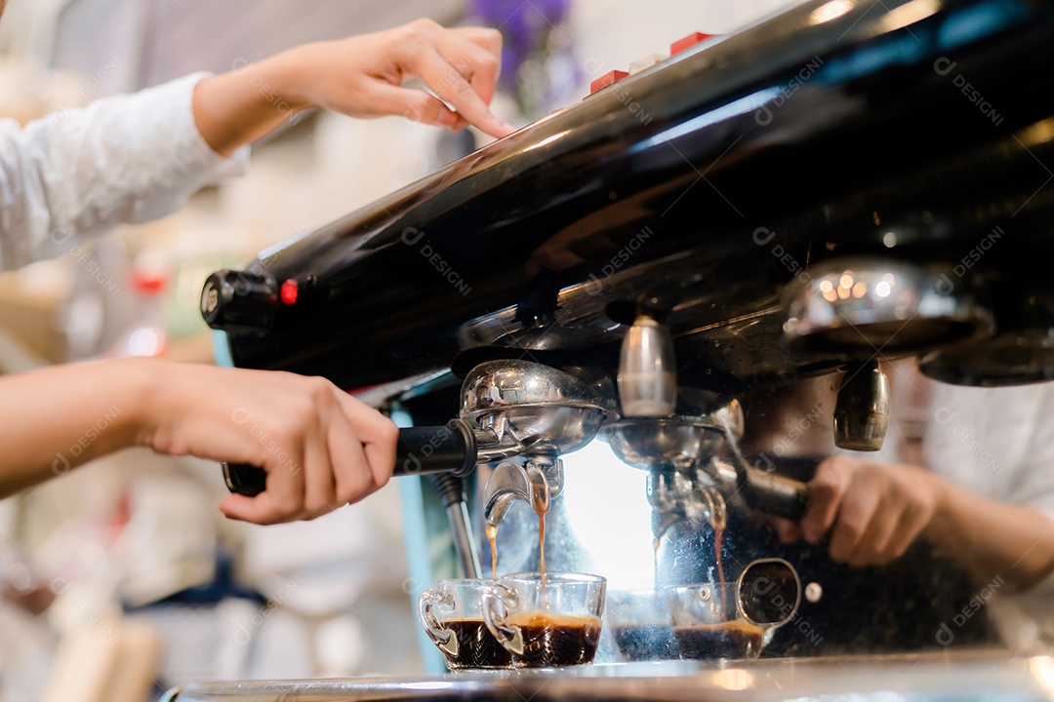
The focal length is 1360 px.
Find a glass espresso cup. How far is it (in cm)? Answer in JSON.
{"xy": [546, 617], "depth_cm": 87.8}
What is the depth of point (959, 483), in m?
0.804
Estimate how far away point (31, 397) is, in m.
0.727
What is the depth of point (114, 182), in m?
1.177
